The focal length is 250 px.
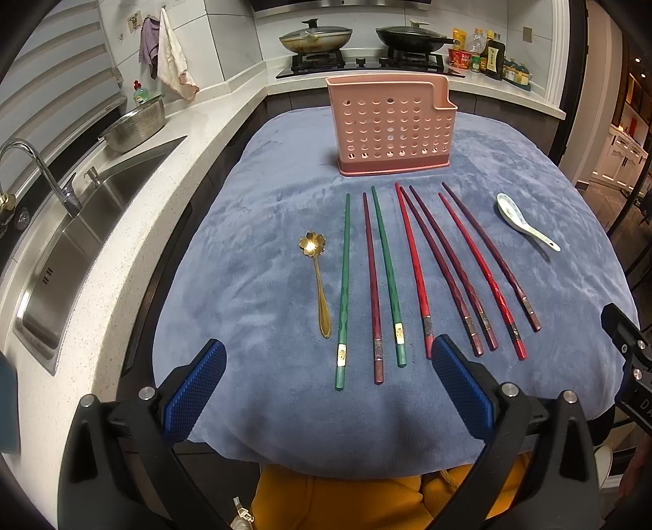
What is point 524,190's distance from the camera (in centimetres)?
30.0

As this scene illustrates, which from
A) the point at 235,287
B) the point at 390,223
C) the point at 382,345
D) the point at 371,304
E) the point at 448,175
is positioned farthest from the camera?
the point at 448,175

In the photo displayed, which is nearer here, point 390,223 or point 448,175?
point 390,223

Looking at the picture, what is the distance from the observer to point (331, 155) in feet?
1.346

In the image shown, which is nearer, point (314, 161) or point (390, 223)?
point (390, 223)

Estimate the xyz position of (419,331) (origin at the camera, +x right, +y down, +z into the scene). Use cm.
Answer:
(8.6, 6.1, 21.3)

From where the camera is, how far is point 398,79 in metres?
0.283

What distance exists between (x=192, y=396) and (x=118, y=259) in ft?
0.962

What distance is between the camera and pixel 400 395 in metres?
0.182

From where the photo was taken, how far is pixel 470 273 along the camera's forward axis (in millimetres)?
238

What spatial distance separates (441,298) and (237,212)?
0.945ft

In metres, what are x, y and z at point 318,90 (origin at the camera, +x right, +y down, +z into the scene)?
(-0.026, -0.611, 0.727)

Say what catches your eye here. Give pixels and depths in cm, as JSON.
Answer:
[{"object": "gold spoon", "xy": [313, 244], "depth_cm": 27.9}, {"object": "counter", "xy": [197, 142], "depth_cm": 43.6}, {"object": "holder", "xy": [391, 126], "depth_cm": 29.7}]

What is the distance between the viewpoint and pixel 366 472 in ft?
0.491

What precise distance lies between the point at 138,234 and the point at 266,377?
0.260 meters

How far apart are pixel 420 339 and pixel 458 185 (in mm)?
240

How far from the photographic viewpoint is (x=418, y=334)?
0.211 m

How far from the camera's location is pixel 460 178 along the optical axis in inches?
12.87
